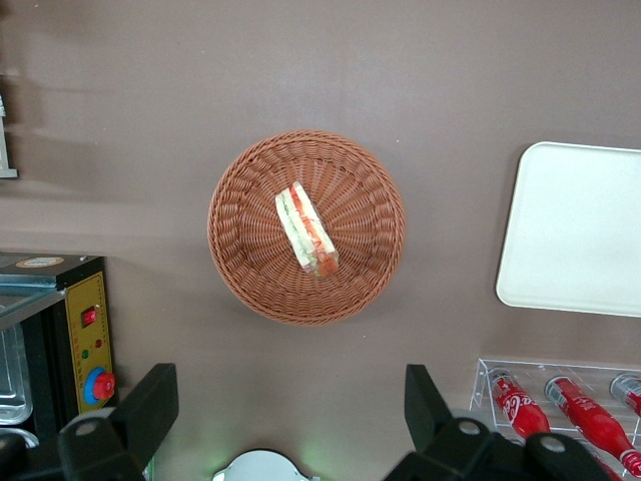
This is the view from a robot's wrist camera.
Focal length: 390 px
Are my fingertips within 75 centimetres of the sandwich at pixel <307, 230>? -> Yes
